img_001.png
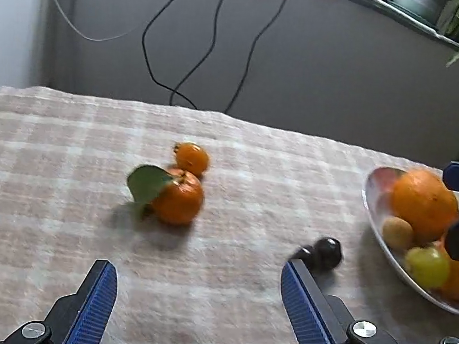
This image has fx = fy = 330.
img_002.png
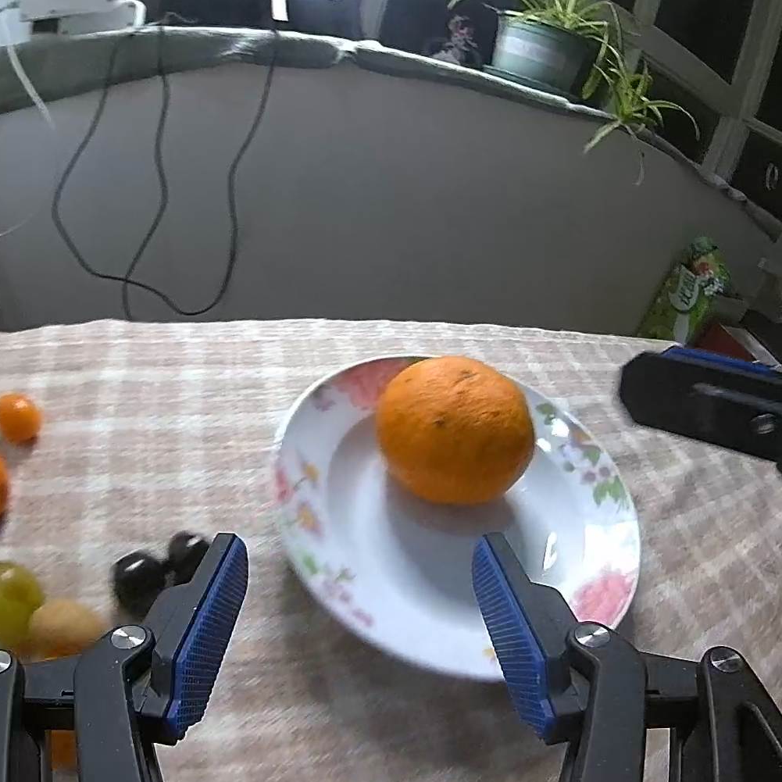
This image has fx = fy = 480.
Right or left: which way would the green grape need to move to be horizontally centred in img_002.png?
right
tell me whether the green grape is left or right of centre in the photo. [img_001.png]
right
